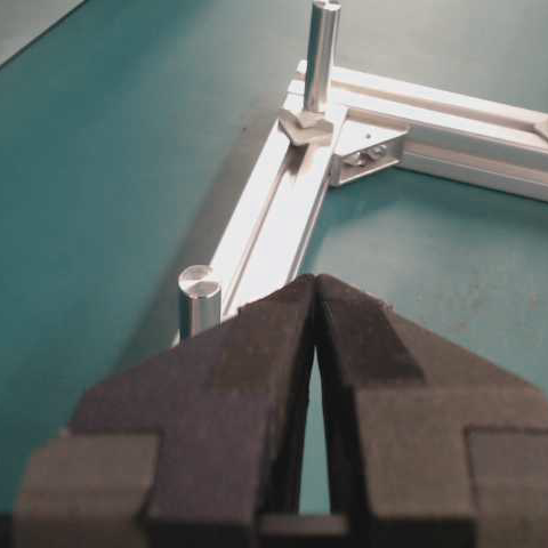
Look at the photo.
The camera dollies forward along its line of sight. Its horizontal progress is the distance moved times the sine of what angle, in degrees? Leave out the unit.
43
